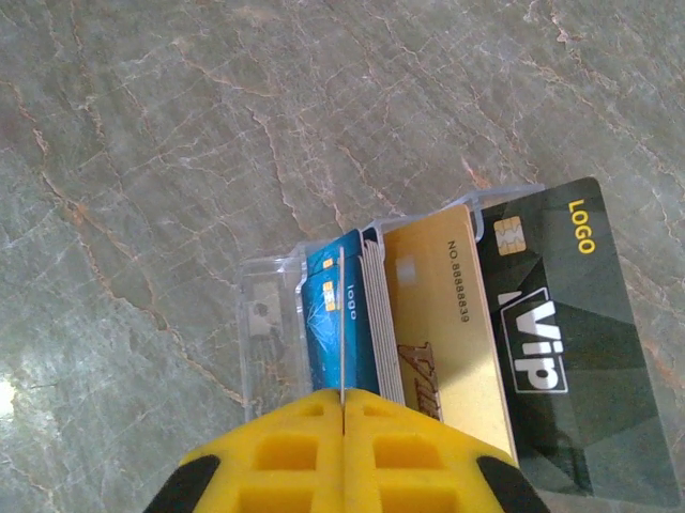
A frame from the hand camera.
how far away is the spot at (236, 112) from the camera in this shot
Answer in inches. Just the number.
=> 8.7
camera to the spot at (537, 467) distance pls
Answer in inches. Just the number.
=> 4.7
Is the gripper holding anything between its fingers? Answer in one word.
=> Yes
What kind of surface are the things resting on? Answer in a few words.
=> A grey, marble-patterned surface
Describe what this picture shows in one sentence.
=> A yellow gripper is positioned over a clear plastic holder containing blue, gold and black cards on a grey veined surface.
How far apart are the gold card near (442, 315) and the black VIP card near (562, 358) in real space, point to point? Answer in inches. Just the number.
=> 1.4
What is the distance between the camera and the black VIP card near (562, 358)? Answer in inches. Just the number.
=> 4.6
